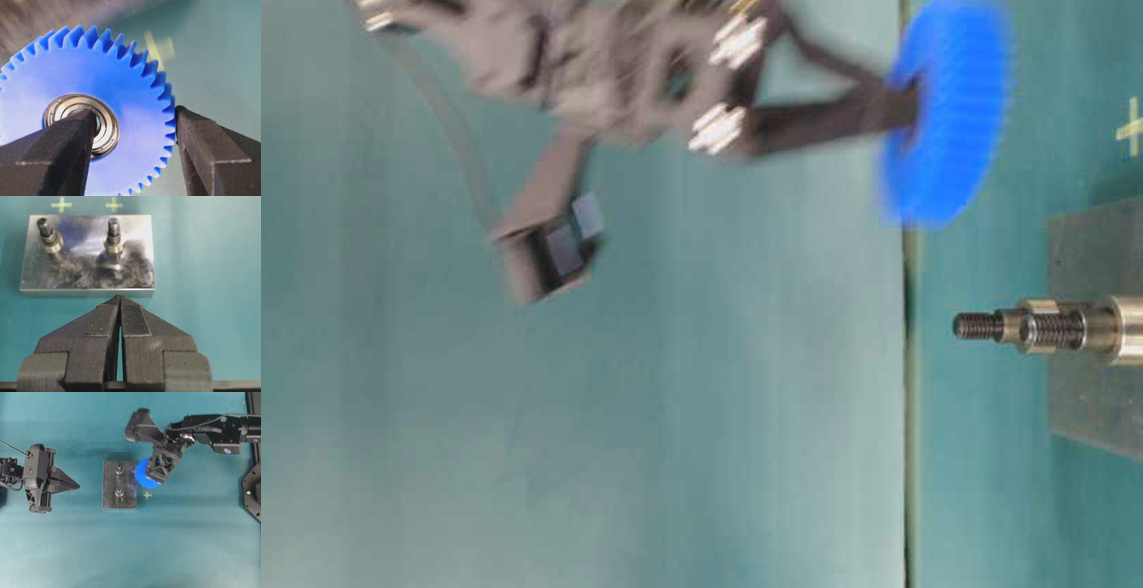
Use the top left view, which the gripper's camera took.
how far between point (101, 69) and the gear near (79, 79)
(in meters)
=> About 0.011 meters.
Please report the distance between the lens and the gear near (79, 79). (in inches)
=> Roughly 5.8 inches.
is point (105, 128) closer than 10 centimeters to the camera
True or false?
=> false
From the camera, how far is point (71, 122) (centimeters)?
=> 12.7 centimeters.
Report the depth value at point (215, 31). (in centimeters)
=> It's about 24.8 centimeters away.
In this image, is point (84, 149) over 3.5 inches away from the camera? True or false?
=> true
